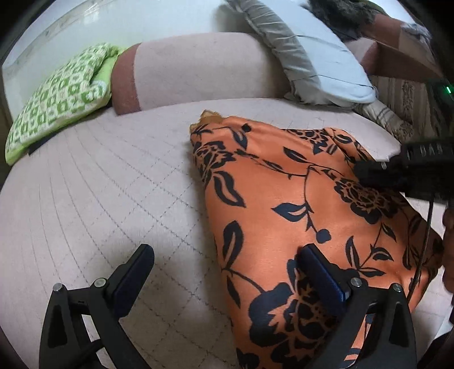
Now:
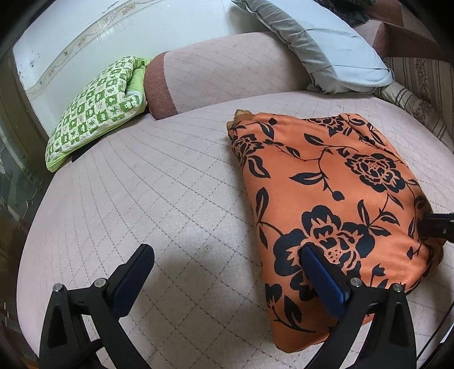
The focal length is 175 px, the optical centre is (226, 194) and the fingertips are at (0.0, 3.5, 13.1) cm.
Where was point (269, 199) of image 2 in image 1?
[244, 239]
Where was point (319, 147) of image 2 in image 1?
[302, 164]
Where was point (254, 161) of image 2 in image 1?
[223, 180]
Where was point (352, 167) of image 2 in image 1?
[342, 193]
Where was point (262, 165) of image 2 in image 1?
[234, 186]
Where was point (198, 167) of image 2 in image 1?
[152, 177]
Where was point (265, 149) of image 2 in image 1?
[237, 162]
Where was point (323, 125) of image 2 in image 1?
[304, 138]
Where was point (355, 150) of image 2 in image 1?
[341, 174]
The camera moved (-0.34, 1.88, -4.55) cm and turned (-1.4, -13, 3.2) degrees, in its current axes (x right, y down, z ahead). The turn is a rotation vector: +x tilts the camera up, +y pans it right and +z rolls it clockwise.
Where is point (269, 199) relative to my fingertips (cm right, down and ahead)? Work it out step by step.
Match in image 1: (244, 239)
Lens distortion: small
Without the rotation = (244, 239) rotated by (1.4, 13, -3.2) degrees = (288, 234)
Parallax in y = 234 - 199 = 35 px
Pixels from centre = 234 - 194 = 40 px
Depth = (focal length * move down - pixels from centre * move ahead) / parallax = (175 * 1.88 - 40 * (-4.55)) / 35 = (329 - (-182)) / 35 = 511 / 35 = 14.6 cm
Right of the camera = (x - centre x) * depth / focal length = (269 - 226) * 14.6 / 175 = 3.6 cm
Down from the camera = (y - centre y) * depth / focal length = (199 - 194) * 14.6 / 175 = 0.4 cm
From the fingertips = (right, down, depth) - fingertips = (3.6, 0.4, 14.6) - (0.0, 3.5, 13.1) = (3.6, -3.1, 1.5) cm
Between the fingers? no
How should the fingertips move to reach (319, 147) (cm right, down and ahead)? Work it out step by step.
Match in image 1: (302, 164)
Lens distortion: too large to triangulate
Estimated depth ≈ 18.8 cm
Right of the camera ≈ 11.5 cm
Down from the camera ≈ -5.8 cm
From the fingertips = (right, down, depth) - fingertips = (11.5, -5.8, 18.8) - (0.0, 3.5, 13.1) = (11.5, -9.3, 5.7) cm
Between the fingers? no
